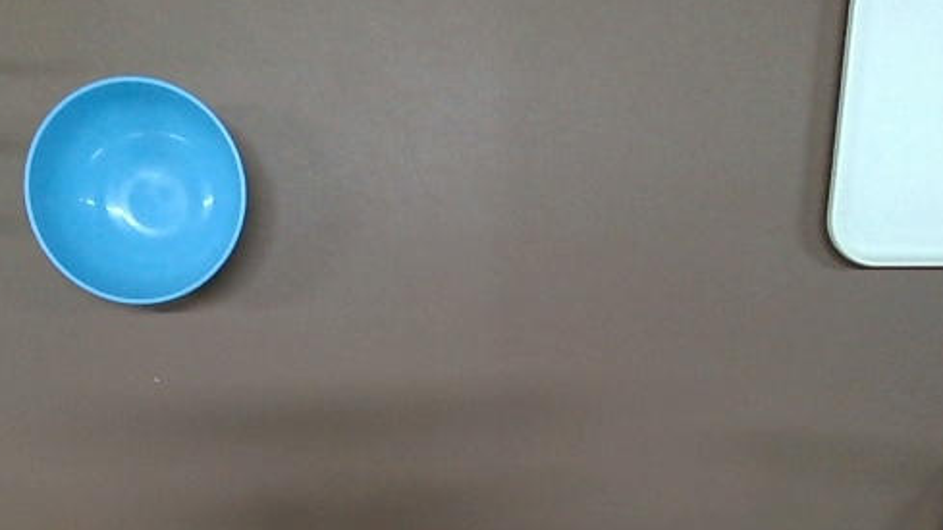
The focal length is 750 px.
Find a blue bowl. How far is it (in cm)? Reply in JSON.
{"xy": [134, 170], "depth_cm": 48.4}
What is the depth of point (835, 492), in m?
0.535
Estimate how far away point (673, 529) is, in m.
0.540
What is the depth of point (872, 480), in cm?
53.4
